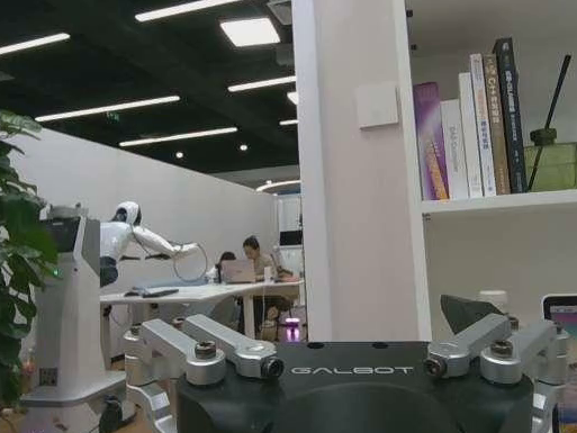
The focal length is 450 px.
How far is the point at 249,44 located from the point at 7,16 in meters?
2.709

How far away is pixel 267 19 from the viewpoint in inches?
192.56

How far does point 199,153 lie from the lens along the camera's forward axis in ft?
22.747

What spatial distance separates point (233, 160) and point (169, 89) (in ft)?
4.610

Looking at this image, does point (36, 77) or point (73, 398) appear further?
point (36, 77)

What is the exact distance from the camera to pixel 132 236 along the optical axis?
9.808 feet

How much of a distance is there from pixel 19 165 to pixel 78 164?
1.857ft

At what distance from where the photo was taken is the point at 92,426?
8.193 feet

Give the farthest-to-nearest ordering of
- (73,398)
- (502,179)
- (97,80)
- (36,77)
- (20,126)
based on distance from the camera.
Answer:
(97,80), (36,77), (73,398), (20,126), (502,179)

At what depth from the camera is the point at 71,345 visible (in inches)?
97.87

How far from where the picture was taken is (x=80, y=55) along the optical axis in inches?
238.06

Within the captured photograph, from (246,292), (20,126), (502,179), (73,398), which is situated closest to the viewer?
(502,179)

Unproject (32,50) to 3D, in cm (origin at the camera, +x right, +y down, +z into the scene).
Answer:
(-333.2, -217.0, 586.3)

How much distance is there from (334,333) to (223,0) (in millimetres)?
4397

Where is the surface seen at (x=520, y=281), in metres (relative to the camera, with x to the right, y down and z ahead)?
(0.443, 0.125, 0.824)

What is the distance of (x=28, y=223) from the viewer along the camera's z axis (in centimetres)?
197.8

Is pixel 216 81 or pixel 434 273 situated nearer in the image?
pixel 434 273

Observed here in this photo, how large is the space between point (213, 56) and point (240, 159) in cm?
151.0

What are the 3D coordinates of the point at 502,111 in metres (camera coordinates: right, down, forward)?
(0.339, -0.166, 0.677)

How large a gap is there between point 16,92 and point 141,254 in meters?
4.910

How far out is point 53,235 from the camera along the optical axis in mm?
2556

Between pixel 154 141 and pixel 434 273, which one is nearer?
pixel 434 273

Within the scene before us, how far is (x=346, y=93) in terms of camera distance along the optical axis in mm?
959
